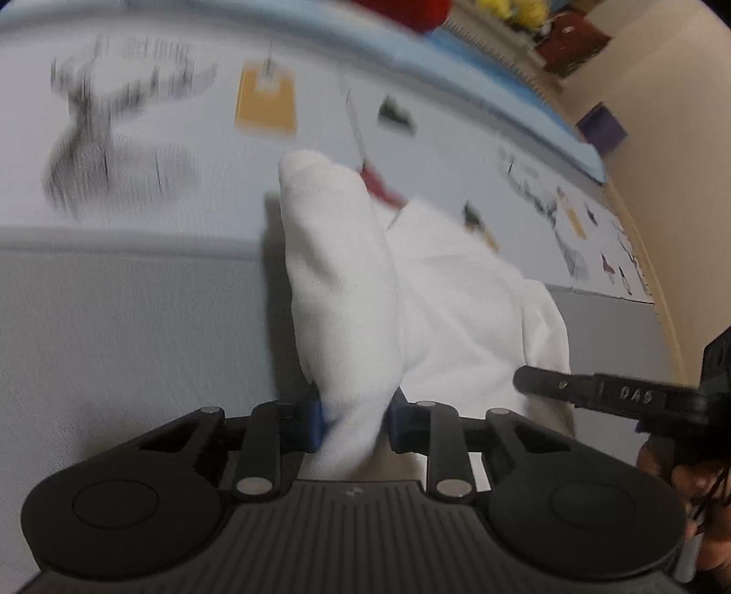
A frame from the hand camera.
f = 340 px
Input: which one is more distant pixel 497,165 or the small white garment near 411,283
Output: Pixel 497,165.
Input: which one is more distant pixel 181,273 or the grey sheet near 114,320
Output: Pixel 181,273.
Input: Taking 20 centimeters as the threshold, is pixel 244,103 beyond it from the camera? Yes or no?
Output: Yes.
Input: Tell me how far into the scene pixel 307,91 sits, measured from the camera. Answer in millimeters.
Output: 330 millimeters.
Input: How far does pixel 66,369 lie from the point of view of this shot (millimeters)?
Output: 132 millimeters.
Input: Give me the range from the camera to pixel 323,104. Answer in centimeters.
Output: 33.0 centimeters.
